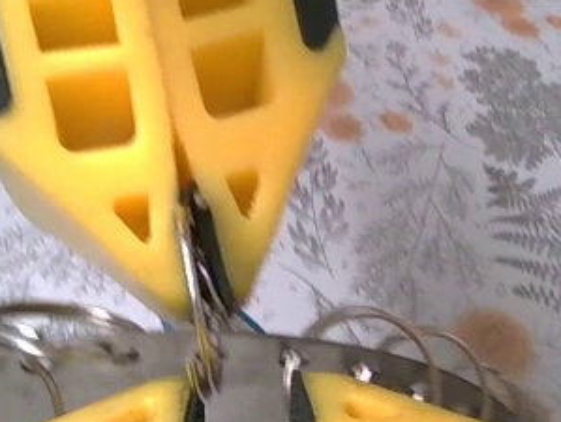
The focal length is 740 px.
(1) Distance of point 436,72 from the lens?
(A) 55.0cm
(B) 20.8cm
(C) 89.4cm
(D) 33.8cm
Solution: A
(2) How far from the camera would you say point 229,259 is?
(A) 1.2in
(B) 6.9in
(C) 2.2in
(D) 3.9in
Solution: D
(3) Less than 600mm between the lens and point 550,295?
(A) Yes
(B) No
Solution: A
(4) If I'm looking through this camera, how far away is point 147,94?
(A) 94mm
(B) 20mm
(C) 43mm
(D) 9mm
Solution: A
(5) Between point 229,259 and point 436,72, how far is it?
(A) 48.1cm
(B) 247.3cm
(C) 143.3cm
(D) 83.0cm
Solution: A
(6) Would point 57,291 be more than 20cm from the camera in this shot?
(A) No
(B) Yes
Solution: B
